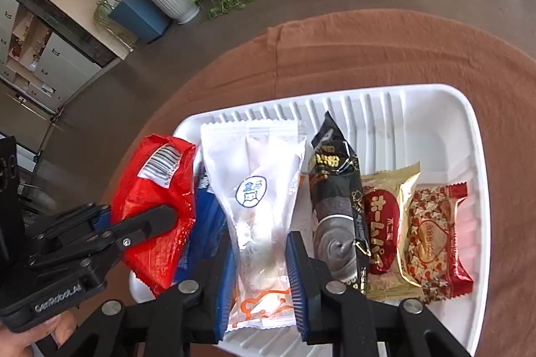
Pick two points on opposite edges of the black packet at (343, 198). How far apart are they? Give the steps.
Physical span ≈ 3.1 cm
Endpoints: (310, 201), (362, 197)
Span in pixels = √((362 − 310)² + (201 − 197)²) = 52 px
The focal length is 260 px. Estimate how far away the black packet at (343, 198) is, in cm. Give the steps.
Distance from the camera = focal length × physical span / span in pixels = 260 × 3.1 / 52 = 15.5 cm
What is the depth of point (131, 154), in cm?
35.8
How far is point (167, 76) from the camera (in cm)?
159.6
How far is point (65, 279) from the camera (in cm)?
9.3
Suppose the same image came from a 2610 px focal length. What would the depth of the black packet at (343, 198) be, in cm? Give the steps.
Distance from the camera = focal length × physical span / span in pixels = 2610 × 3.1 / 52 = 155.6 cm
